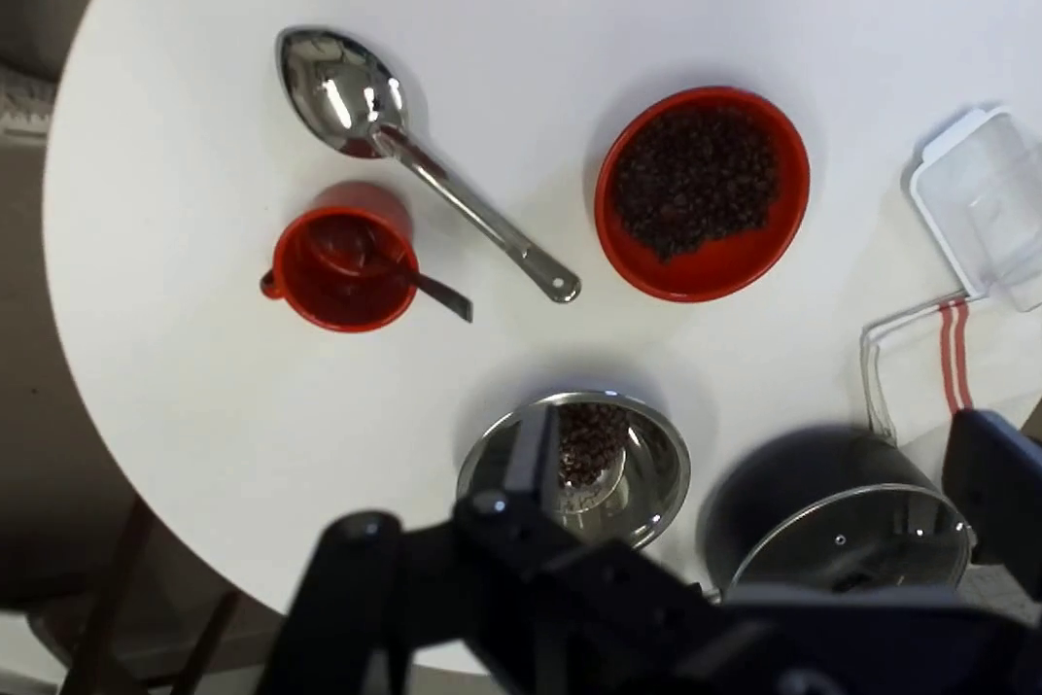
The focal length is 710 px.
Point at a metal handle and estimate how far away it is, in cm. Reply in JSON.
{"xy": [547, 270], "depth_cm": 57.0}
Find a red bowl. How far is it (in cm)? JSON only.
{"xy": [703, 275], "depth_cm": 57.2}
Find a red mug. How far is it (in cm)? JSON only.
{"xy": [344, 251], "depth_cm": 52.5}
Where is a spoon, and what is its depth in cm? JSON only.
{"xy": [344, 90], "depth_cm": 48.0}
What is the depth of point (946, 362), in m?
0.67
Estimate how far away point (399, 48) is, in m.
0.48
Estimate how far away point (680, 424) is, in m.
0.68
